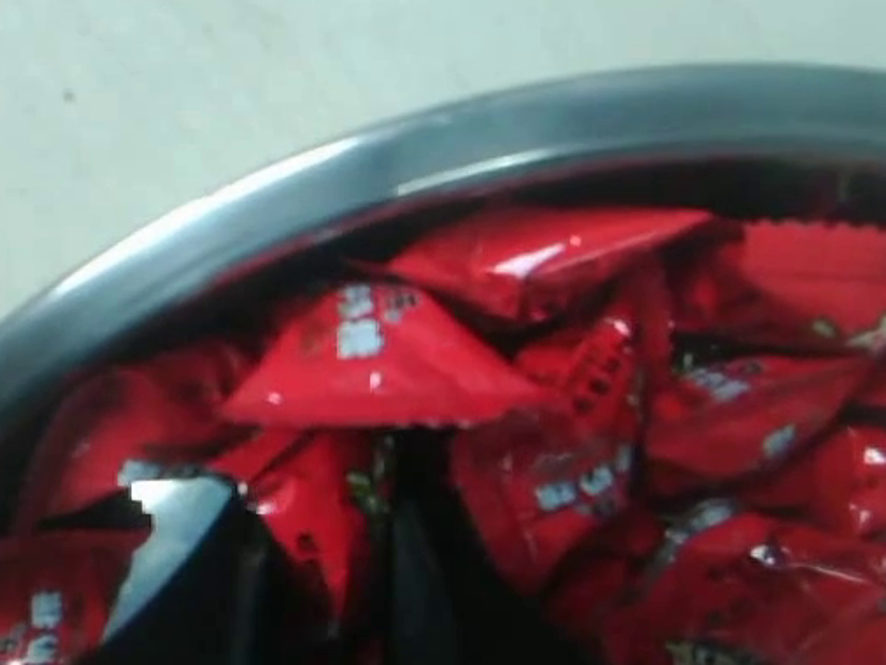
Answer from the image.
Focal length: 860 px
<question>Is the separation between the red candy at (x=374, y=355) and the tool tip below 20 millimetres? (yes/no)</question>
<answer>No.</answer>
